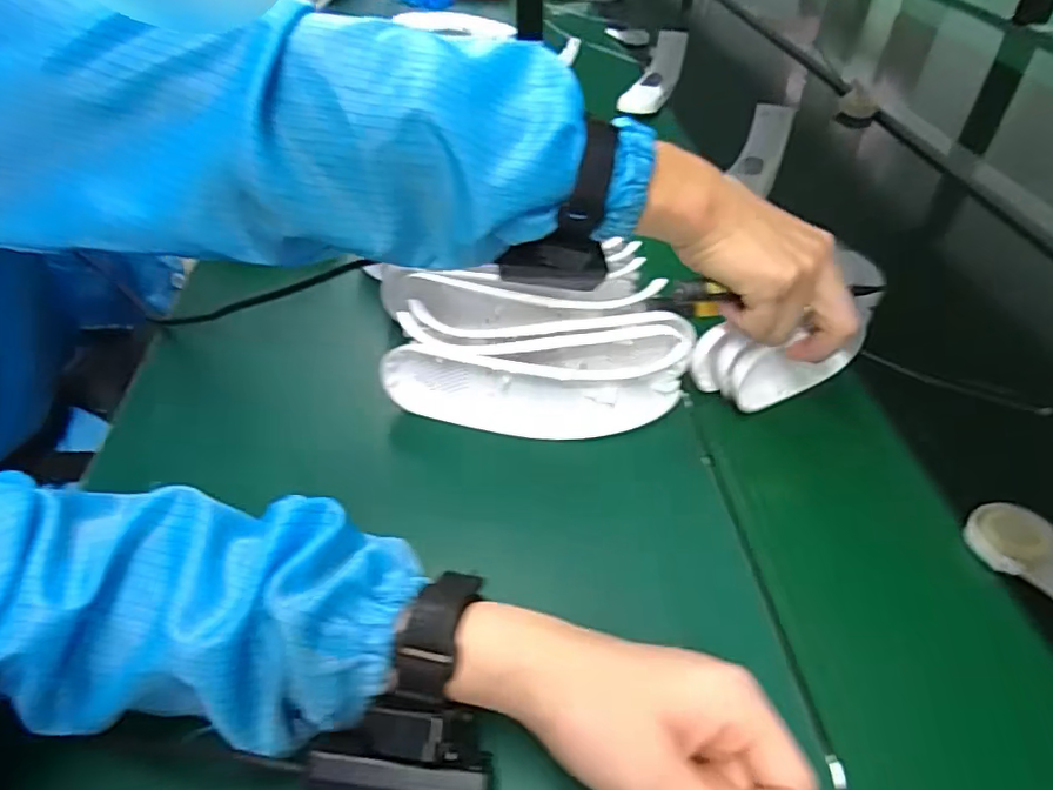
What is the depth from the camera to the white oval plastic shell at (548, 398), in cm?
43.9
